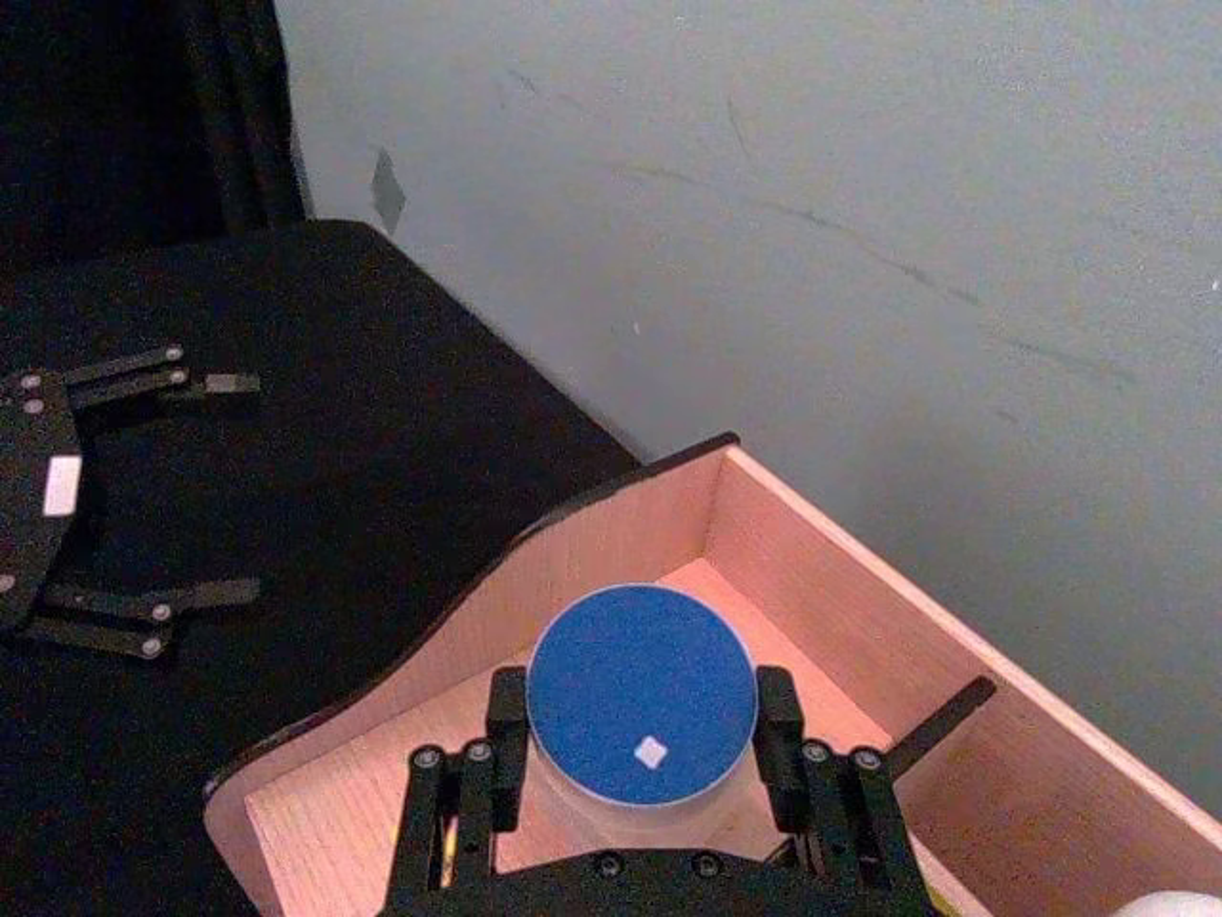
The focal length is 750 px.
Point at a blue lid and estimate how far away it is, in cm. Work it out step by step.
Pixel: (638, 679)
Edge pixels: (527, 695), (755, 695)
Size in the image = 755 - 527 = 228 px
Physical size ≈ 4.6 cm
Distance from the camera = focal length * physical size / size in the image = 750 * 4.6 / 228 = 15.1 cm
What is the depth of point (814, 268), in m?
0.315
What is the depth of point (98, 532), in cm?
24.1
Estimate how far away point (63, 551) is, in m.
0.220
